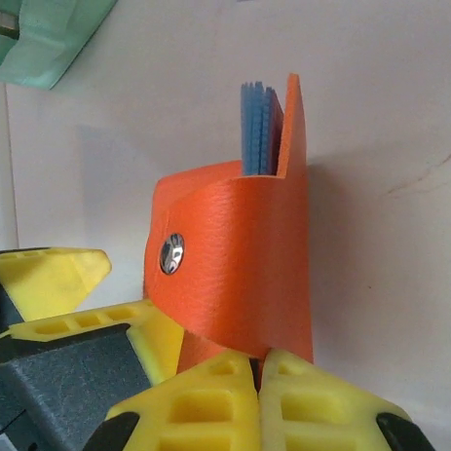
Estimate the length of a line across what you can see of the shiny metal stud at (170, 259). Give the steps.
Real size ≈ 1.0 cm
Edge pixels: (168, 274), (176, 233)
Size in the image = √((176 - 168)² + (274 - 233)²) = 42 px
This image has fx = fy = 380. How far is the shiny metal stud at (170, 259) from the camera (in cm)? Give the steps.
Distance from the camera = focal length × real size / size in the image = 380 × 1.0 / 42 = 9.0 cm
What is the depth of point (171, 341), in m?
0.14
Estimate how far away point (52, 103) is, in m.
0.44
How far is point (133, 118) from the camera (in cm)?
28.9
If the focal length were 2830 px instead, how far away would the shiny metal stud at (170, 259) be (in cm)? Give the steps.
Distance from the camera = focal length × real size / size in the image = 2830 × 1.0 / 42 = 67.4 cm
